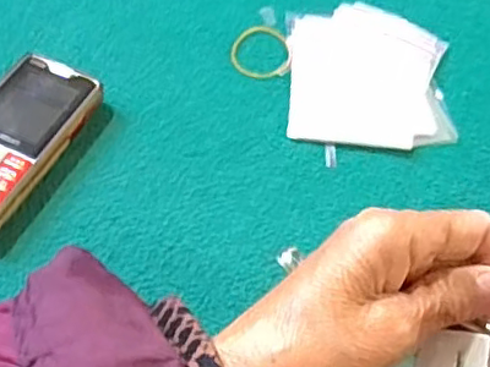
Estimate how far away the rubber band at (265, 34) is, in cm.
45.7
